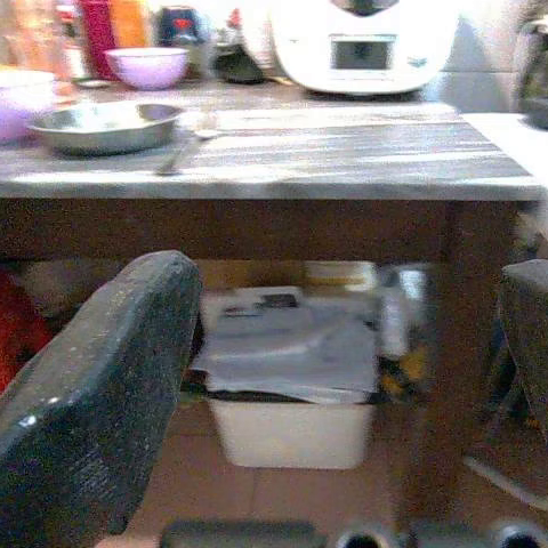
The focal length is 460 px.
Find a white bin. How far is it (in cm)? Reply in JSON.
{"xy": [290, 426], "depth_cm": 88.7}
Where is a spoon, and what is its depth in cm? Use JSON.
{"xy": [177, 152], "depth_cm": 46.8}
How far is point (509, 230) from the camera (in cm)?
42.2
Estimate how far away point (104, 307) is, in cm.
7.3
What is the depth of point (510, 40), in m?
0.967
